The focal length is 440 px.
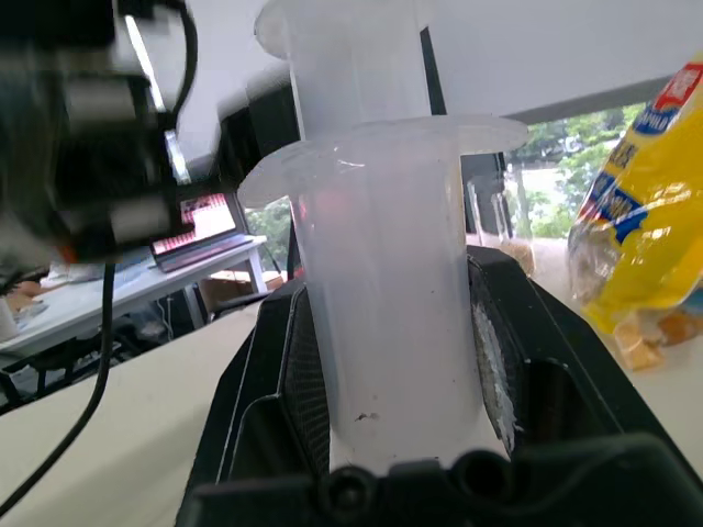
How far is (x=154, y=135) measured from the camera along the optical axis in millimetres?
134

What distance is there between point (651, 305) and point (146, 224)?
11.37 inches

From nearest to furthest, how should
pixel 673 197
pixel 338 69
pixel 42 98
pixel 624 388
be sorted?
pixel 624 388, pixel 338 69, pixel 42 98, pixel 673 197

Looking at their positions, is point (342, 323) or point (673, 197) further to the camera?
point (673, 197)

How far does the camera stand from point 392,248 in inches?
3.01

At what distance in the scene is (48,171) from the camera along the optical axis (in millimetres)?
134

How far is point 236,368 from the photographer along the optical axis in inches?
2.70

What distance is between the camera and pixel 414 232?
0.251 ft

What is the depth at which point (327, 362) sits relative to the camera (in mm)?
86

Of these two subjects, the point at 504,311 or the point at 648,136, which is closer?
the point at 504,311

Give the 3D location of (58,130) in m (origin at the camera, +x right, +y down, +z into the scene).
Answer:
(-0.082, -0.038, 0.123)

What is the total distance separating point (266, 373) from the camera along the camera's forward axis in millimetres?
66

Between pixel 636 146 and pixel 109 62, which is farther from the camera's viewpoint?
pixel 636 146

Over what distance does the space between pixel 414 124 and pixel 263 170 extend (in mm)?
30

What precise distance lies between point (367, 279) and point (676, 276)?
0.856 feet

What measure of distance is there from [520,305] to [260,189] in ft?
0.17

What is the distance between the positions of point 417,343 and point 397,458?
25mm

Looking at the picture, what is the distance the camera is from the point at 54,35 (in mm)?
122

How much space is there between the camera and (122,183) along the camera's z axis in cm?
13.5

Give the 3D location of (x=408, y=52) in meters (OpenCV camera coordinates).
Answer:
(0.012, -0.042, 0.085)

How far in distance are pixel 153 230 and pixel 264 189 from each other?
3.08 inches

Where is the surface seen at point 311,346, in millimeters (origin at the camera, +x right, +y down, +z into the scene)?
(-6, 16, 83)

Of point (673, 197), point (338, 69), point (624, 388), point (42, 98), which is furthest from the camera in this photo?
point (673, 197)
